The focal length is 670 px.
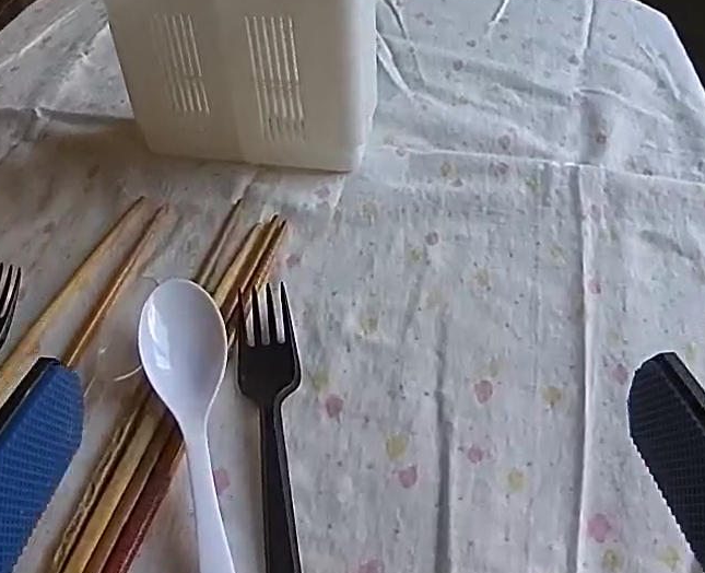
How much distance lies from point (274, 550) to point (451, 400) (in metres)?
0.092

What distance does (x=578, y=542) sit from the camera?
22.4cm

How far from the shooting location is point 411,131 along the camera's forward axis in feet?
1.274

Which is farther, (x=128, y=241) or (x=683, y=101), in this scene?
(x=683, y=101)

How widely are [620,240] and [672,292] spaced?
0.041 m

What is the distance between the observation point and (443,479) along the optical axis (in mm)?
247

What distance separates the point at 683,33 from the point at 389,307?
2.809 ft

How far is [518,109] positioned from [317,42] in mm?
156

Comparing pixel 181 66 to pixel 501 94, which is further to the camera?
pixel 501 94

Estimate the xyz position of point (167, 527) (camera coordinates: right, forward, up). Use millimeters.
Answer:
(-68, 237, -93)

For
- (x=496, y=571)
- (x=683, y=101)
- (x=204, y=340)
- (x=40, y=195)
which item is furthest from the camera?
(x=683, y=101)

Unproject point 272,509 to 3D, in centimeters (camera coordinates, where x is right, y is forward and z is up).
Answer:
(-2.9, 23.9, -8.3)

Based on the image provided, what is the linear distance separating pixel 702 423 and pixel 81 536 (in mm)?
220

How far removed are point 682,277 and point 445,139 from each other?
15.7cm

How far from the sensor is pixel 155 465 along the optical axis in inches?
9.88

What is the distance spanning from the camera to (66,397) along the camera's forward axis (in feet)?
0.354

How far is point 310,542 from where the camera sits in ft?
0.764

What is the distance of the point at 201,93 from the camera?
34.1cm

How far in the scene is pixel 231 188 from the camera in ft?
1.181

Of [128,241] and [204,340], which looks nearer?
[204,340]

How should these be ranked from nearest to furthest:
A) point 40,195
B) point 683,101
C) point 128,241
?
point 128,241, point 40,195, point 683,101

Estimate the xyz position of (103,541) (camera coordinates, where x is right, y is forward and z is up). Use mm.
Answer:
(-92, 228, -98)

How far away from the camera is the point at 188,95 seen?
0.345 meters
